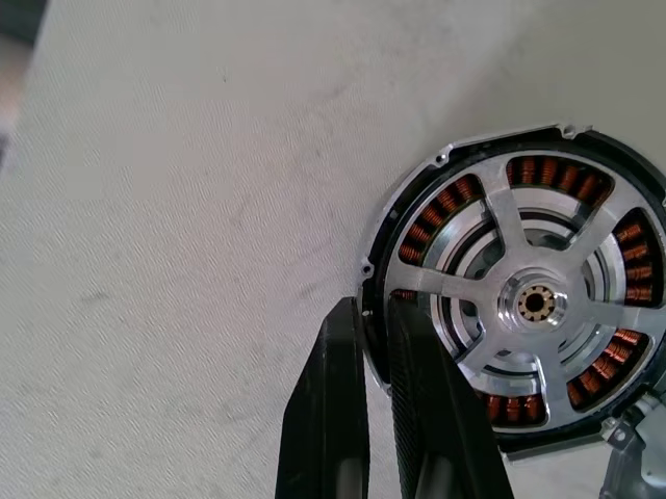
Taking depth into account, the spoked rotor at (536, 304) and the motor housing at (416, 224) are 3.3 cm apart.
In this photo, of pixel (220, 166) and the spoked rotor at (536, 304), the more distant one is pixel (220, 166).
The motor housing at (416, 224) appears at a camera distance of 9.9 cm.
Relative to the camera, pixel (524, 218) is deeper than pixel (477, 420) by 3.4 cm.
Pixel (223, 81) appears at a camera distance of 14.3 cm.
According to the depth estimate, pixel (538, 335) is 9.5 cm from the camera.
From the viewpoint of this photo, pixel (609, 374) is 9.8 cm away.
